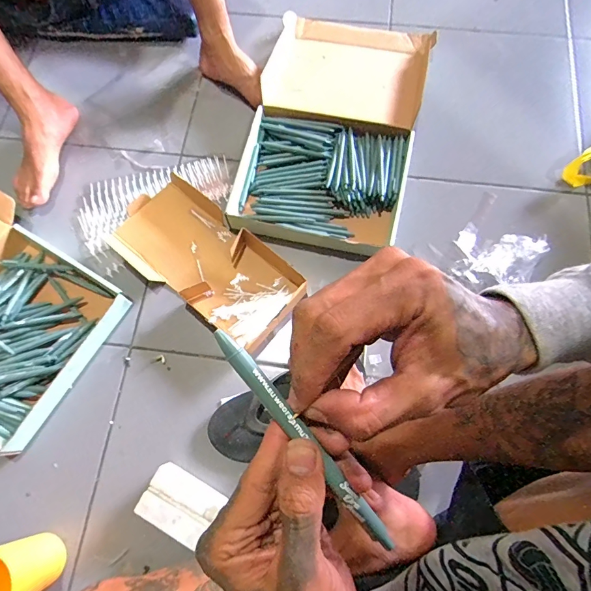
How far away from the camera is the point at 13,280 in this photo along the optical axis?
682 millimetres

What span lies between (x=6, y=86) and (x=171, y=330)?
51.2cm

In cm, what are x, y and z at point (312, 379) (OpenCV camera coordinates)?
(0.8, 3.9, 17.5)

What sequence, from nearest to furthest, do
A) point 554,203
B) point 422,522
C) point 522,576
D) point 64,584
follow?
point 522,576
point 422,522
point 64,584
point 554,203

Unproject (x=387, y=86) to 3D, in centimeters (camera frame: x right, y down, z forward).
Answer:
(18.1, -41.0, 77.3)

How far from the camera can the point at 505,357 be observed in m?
0.193

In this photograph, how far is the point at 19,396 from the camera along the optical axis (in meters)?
0.608

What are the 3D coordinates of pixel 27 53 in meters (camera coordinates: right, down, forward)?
(-0.585, -0.526, 0.860)

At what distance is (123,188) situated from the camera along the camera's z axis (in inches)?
30.07

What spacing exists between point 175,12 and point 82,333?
0.701 metres

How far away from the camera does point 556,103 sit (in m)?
0.706

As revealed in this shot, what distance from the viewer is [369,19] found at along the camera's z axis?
87.7cm

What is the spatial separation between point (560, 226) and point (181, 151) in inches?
29.58

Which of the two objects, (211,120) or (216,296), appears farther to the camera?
(211,120)

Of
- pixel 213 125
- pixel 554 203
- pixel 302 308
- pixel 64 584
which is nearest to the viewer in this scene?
pixel 302 308

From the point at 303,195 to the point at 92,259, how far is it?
40.8 centimetres

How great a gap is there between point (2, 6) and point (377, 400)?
111.3cm

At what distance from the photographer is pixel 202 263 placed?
2.312ft

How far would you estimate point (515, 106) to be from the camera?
0.796 m

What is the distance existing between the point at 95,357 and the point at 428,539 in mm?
570

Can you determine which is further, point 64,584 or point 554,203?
point 554,203

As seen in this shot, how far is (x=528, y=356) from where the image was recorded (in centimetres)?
19.7

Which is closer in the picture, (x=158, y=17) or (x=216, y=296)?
(x=216, y=296)
